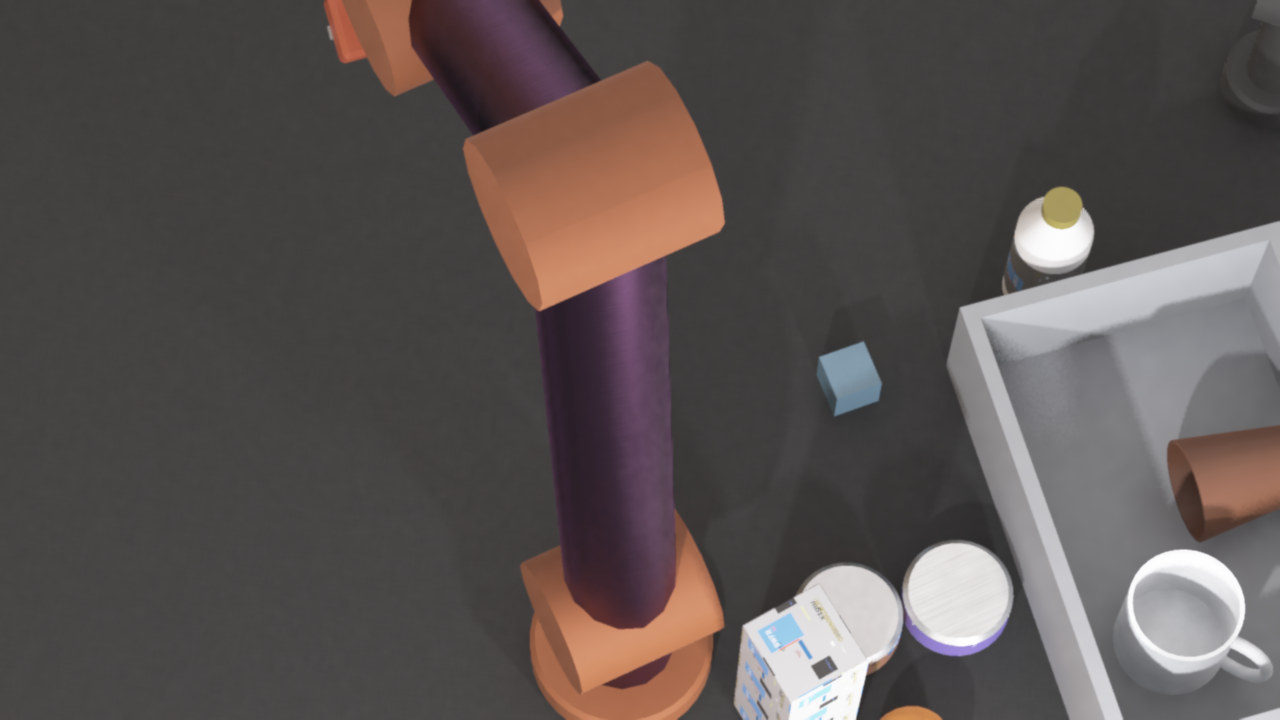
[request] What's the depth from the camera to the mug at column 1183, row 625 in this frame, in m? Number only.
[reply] 2.78
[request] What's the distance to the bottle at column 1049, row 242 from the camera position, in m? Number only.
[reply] 2.77
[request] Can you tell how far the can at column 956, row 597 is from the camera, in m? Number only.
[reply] 2.76
